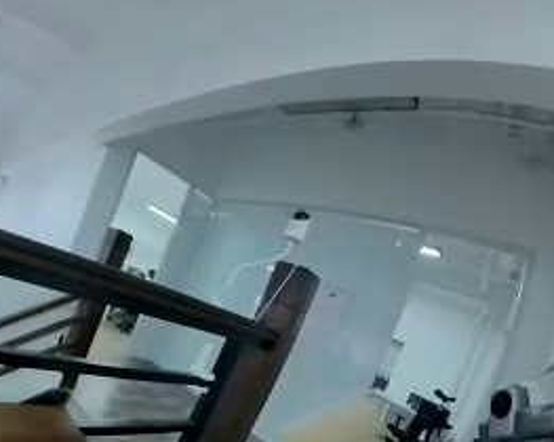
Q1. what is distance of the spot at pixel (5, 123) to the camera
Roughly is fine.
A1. 407cm.

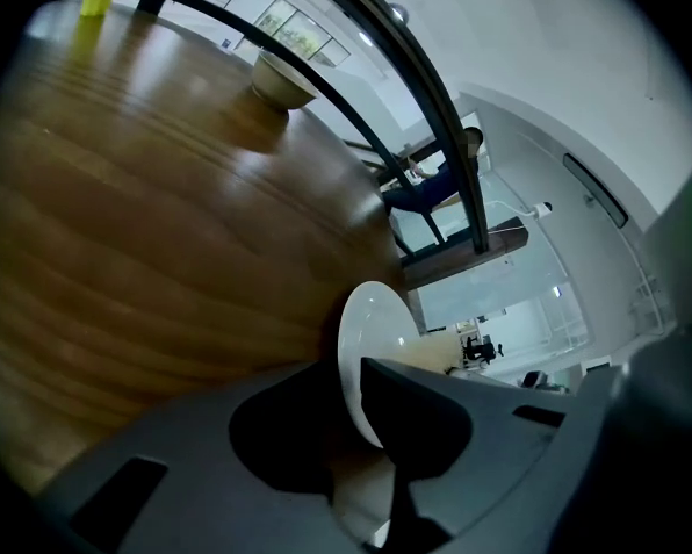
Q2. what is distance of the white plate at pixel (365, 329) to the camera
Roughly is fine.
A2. 15cm.

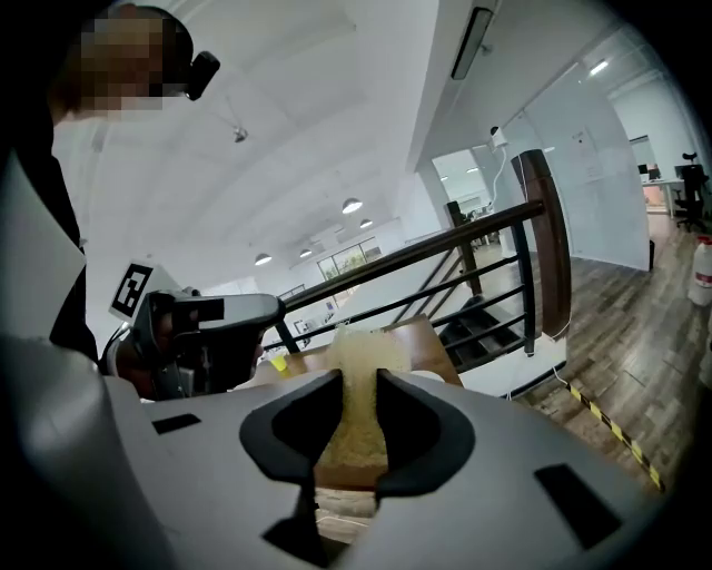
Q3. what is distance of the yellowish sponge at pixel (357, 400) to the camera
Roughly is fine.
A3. 10cm.

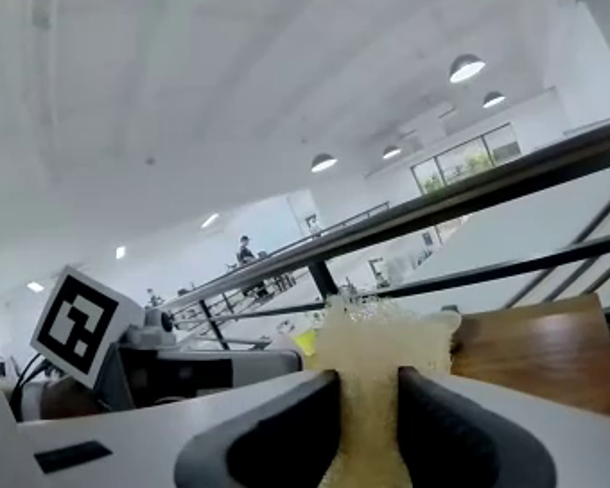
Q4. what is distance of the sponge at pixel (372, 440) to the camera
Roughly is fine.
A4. 10cm.

